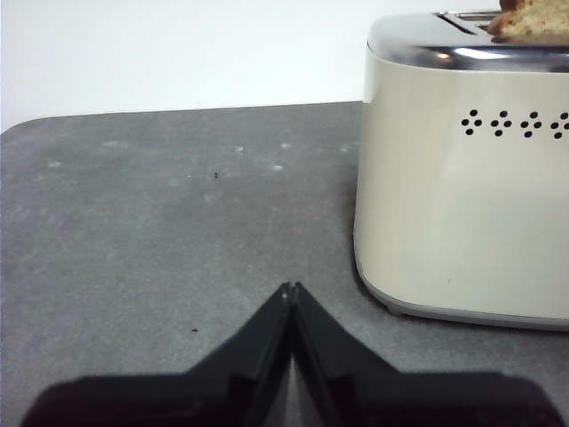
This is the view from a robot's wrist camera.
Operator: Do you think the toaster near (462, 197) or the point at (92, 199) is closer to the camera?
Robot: The toaster near (462, 197)
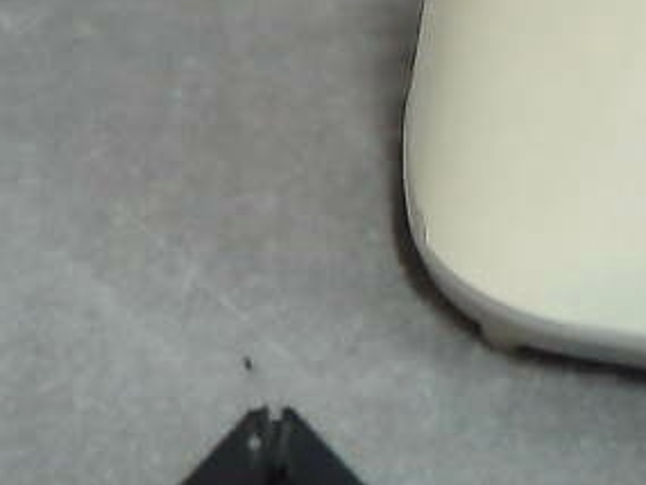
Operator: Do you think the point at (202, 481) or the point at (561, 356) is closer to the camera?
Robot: The point at (202, 481)
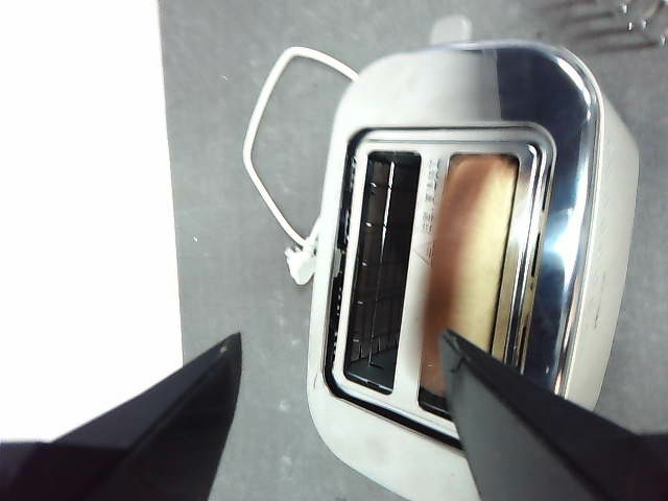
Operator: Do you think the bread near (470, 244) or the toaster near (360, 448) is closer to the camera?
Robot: The bread
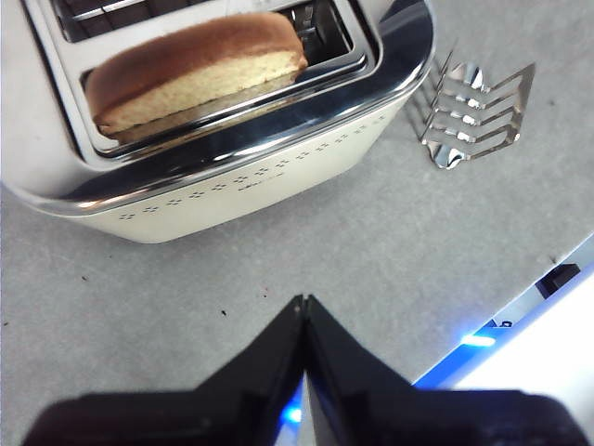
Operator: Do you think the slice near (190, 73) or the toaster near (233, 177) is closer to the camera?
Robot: The slice
